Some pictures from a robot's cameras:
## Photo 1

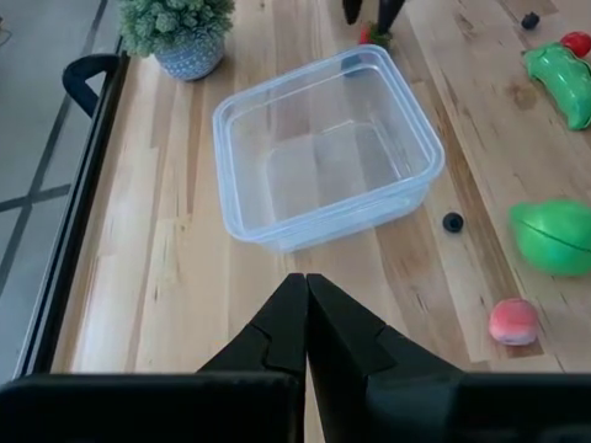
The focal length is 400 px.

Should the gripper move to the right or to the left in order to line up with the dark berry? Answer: right
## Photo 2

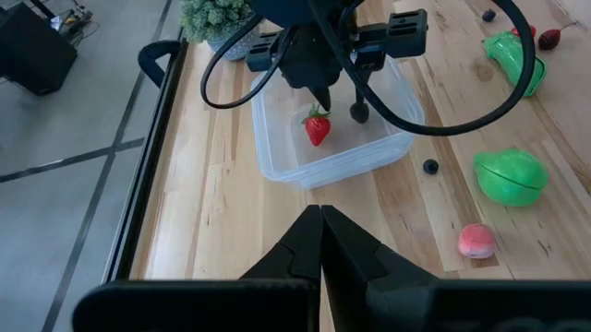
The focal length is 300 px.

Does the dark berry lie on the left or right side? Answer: right
